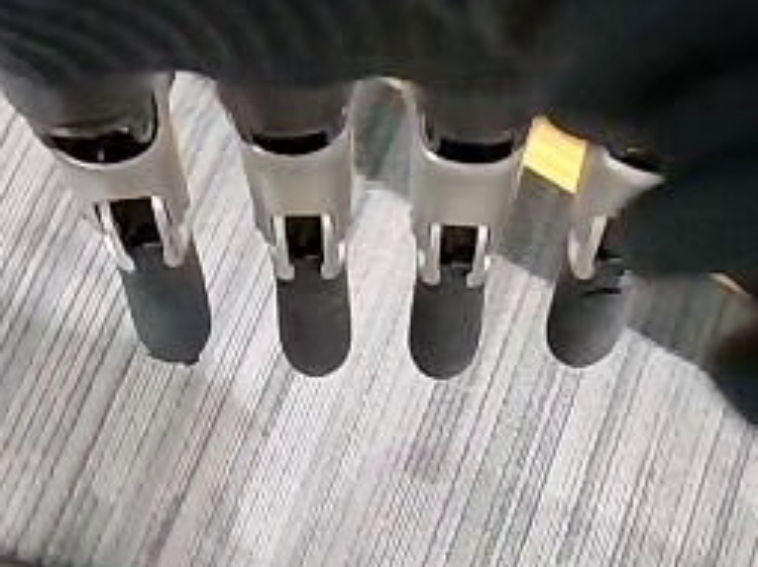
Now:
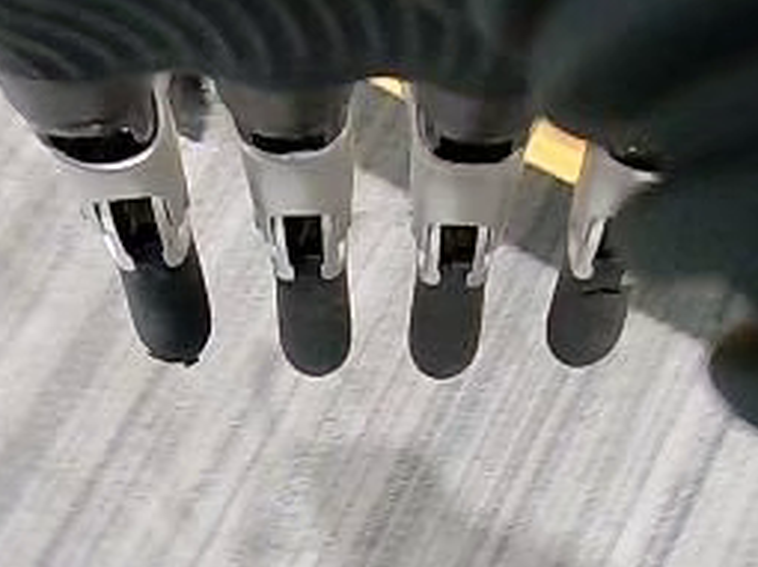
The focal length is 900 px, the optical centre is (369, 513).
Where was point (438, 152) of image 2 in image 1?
on the gripper
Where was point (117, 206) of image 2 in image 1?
on the gripper
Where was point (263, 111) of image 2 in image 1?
on the gripper
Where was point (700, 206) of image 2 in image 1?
on the gripper
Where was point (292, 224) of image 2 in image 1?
on the gripper
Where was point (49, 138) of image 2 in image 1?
on the gripper
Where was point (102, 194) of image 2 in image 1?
on the gripper
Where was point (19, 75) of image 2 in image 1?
on the gripper
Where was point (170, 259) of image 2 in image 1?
on the gripper
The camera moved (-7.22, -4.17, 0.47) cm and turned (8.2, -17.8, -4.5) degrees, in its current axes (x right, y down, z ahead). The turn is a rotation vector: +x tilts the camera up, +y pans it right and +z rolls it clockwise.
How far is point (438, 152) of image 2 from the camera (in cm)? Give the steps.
Same point in image 1: it moves with the camera, so can't triangulate
Depth by eye: about 13.2 cm
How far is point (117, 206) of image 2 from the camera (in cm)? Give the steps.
Same point in image 1: it moves with the camera, so can't triangulate
Depth by eye: about 13.3 cm
